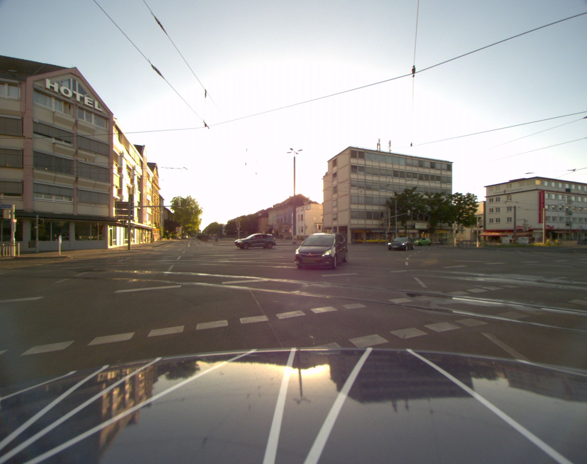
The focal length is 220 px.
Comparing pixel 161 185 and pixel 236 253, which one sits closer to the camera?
pixel 236 253

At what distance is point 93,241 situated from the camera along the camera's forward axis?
86.6 feet

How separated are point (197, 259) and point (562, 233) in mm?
86370

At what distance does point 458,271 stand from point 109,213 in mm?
34404

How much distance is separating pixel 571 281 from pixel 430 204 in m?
43.1

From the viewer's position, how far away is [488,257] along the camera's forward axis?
15989mm

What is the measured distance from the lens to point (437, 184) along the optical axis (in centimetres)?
5306

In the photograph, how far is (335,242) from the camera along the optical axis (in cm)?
1105

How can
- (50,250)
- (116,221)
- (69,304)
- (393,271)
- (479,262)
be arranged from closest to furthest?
1. (69,304)
2. (393,271)
3. (479,262)
4. (50,250)
5. (116,221)

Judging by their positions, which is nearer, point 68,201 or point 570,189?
point 68,201

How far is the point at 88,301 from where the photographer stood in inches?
222

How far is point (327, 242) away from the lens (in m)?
12.7

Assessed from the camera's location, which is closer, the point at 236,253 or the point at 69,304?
the point at 69,304

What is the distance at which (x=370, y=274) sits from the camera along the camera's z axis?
356 inches

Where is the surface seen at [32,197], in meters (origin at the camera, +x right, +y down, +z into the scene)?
(-24.70, -3.24, 21.38)

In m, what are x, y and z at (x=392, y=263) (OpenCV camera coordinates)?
(5.57, 1.76, 12.52)

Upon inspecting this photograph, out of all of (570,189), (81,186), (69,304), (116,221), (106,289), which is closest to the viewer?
(69,304)

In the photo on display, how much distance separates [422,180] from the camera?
51.6 m

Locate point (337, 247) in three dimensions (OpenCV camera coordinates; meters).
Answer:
(2.17, 0.76, 11.12)

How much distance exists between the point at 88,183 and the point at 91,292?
1038 inches

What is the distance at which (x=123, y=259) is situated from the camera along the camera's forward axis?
1470cm

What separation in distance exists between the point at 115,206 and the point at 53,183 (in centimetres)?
786

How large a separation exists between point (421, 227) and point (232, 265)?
48884mm
